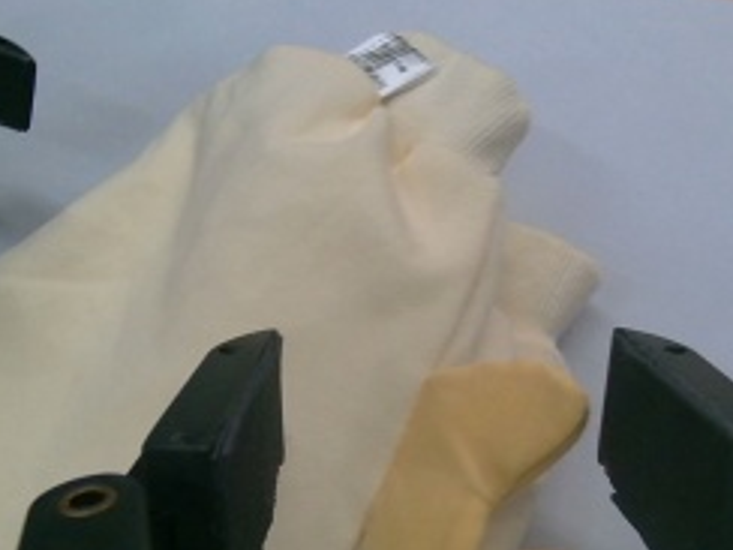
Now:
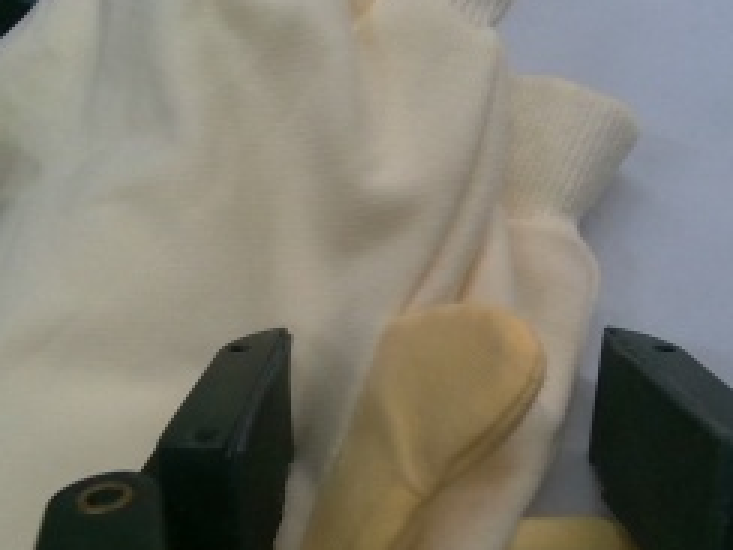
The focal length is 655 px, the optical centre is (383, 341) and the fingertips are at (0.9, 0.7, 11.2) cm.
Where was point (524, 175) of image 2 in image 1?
[520, 302]
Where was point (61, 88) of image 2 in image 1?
[159, 213]
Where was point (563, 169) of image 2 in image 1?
[549, 301]
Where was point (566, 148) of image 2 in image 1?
[552, 286]
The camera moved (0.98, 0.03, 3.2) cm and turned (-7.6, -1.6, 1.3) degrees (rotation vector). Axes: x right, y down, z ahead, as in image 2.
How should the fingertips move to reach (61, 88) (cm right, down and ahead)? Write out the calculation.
Match in image 1: (159, 213)
Lens distortion: small
Corrected for the turn = (159, 213) rotated by (7.6, 1.6, -1.3) degrees = (168, 127)
Parallax in x = 168 − 61 = 107 px
Pixels from centre = 168 − 383 = -215 px
Depth = (focal length × move right − pixels from centre × move ahead) ÷ parallax = (655 × 0.98 − (-215) × 3.2) ÷ 107 = (641.9 − (-688)) ÷ 107 = 1329.9 ÷ 107 = 12.4 cm
Right of the camera = (x − centre x) × depth ÷ focal length = (61 − 383) × 12.4 ÷ 655 = -6.1 cm
Down from the camera = (y − centre y) × depth ÷ focal length = (88 − 341) × 12.4 ÷ 655 = -4.8 cm
From the fingertips = (right, down, depth) − fingertips = (-6.1, -4.8, 12.4) − (0.9, 0.7, 11.2) = (-7.0, -5.5, 1.2) cm
Would closing now pinch that exact spot? no
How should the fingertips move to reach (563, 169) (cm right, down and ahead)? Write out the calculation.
Match in image 1: (549, 301)
Lens distortion: small
Corrected for the turn = (549, 301) rotated by (7.6, 1.6, -1.3) degrees = (570, 208)
Parallax in y = 208 − 169 = 39 px
Pixels from centre = 208 − 341 = -133 px
Depth = (focal length × move down − pixels from centre × move ahead) ÷ parallax = (655 × 0.03 − (-133) × 3.2) ÷ 39 = (19.65 − (-425.6)) ÷ 39 = 445.25 ÷ 39 = 11.4 cm
Right of the camera = (x − centre x) × depth ÷ focal length = (563 − 383) × 11.4 ÷ 655 = 3.1 cm
Down from the camera = (y − centre y) × depth ÷ focal length = (169 − 341) × 11.4 ÷ 655 = -3.0 cm
From the fingertips = (right, down, depth) − fingertips = (3.1, -3.0, 11.4) − (0.9, 0.7, 11.2) = (2.2, -3.7, 0.2) cm
Would closing now pinch that exact spot? no
